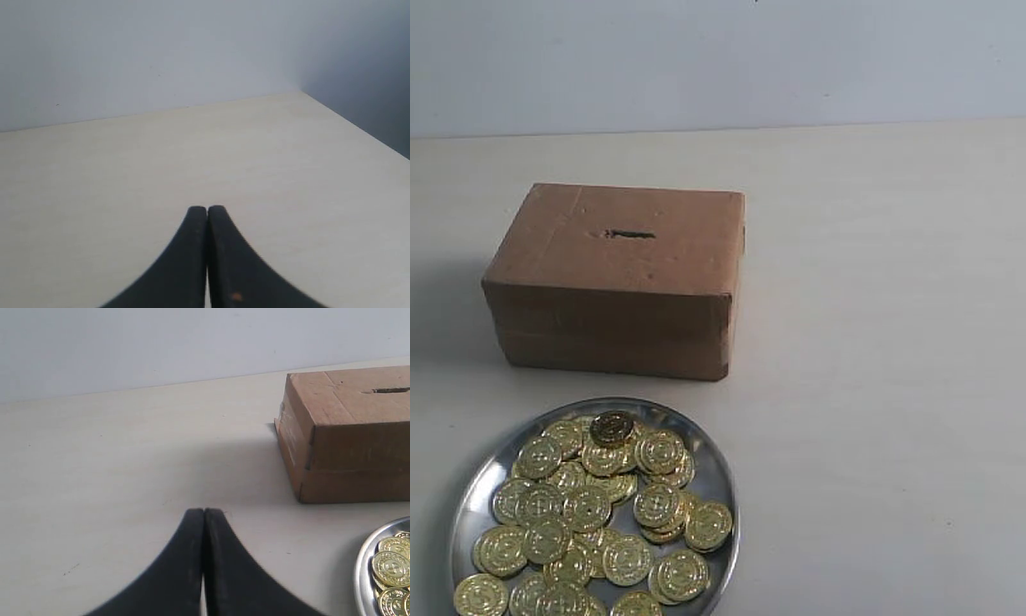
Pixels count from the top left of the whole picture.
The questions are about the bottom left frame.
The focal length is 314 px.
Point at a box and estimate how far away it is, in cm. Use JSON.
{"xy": [349, 443], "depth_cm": 30.8}
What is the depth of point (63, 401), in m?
0.66
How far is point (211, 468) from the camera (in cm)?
43.4
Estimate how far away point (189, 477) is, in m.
0.42
